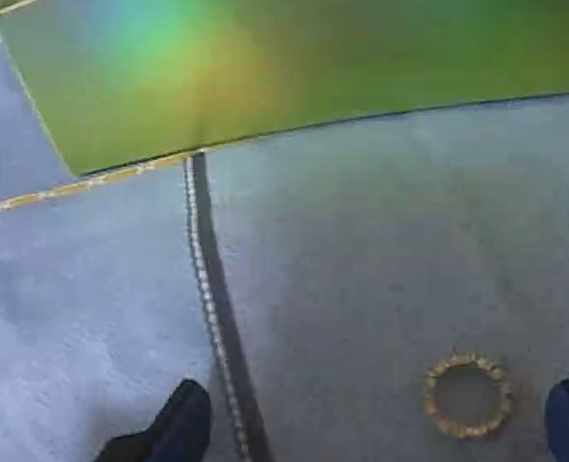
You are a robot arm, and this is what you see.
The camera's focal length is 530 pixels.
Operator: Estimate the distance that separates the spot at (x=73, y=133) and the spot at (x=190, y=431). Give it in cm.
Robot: About 12cm.
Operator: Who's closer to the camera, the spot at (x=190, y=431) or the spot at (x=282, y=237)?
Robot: The spot at (x=190, y=431).
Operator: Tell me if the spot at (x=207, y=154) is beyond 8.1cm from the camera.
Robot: Yes.
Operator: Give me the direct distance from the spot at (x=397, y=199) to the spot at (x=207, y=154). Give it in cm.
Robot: About 7cm.
